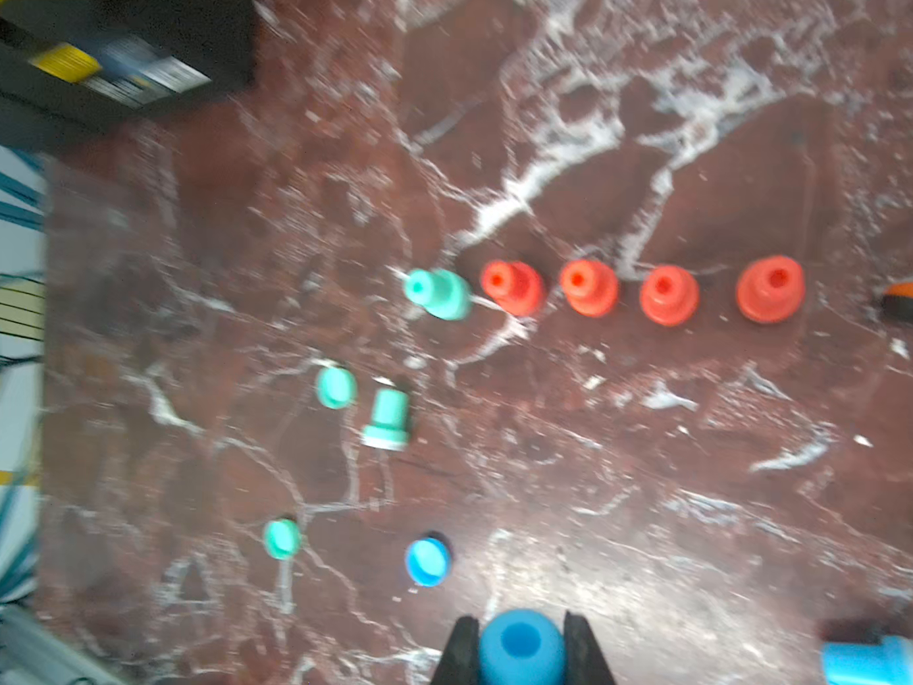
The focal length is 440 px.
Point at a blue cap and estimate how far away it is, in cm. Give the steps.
Pixel: (425, 554)
Endpoints: (428, 537), (428, 586)
Size in pixels = 586 - 537 = 49 px
True size ≈ 3.0 cm
Distance = focal length * true size / size in pixels = 440 * 3.0 / 49 = 26.9 cm
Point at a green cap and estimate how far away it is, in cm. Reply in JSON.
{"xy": [338, 384], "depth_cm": 31.1}
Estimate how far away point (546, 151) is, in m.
0.254
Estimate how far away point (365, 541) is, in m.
0.311
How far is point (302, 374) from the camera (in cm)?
33.1
